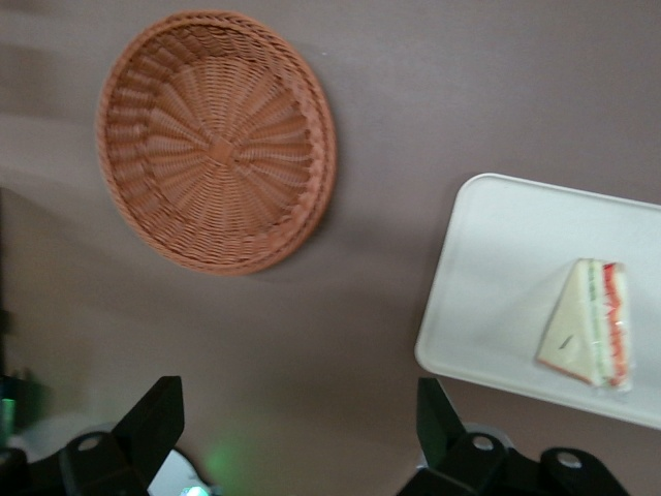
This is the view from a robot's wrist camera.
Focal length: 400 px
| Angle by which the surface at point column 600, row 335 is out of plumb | 18 degrees |
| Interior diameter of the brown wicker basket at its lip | 273 mm |
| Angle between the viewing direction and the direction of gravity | 18 degrees |
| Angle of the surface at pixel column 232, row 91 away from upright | 88 degrees |
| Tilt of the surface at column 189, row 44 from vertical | 29 degrees |
